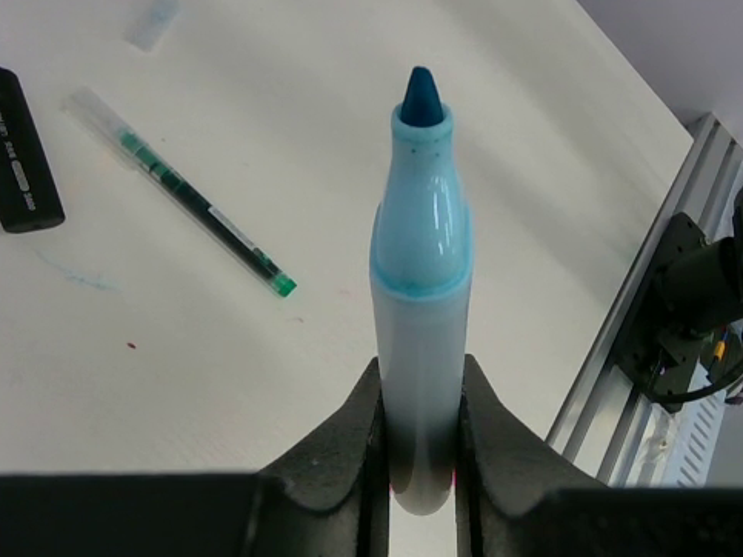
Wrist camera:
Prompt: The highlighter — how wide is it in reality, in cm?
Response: 1.4

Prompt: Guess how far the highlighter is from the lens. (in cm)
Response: 7.6

